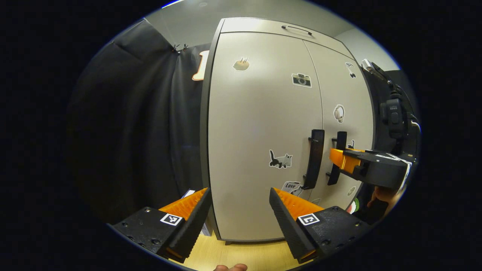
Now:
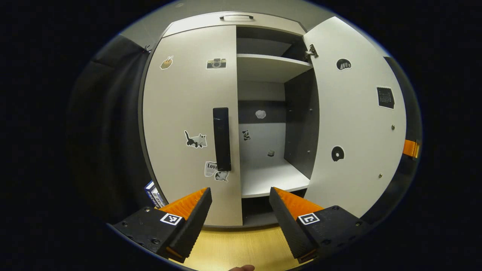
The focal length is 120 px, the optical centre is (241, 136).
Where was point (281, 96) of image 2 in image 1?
hidden
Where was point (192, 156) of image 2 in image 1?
[273, 176]
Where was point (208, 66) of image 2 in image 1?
[295, 81]
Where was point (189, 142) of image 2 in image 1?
[272, 162]
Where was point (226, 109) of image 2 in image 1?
[322, 131]
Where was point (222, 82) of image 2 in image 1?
[311, 102]
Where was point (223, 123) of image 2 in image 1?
[319, 145]
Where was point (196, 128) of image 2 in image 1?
[283, 147]
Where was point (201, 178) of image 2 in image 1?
hidden
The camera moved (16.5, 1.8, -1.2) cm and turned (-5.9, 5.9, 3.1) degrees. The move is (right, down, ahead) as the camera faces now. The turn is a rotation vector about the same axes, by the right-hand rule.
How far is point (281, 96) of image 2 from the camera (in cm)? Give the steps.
Same point in image 1: hidden, so can't triangulate
Estimated depth ≈ 55.0 cm
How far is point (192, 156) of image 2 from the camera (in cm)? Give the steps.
Same point in image 1: (273, 176)
Lens distortion: too large to triangulate
Estimated depth ≈ 26.8 cm
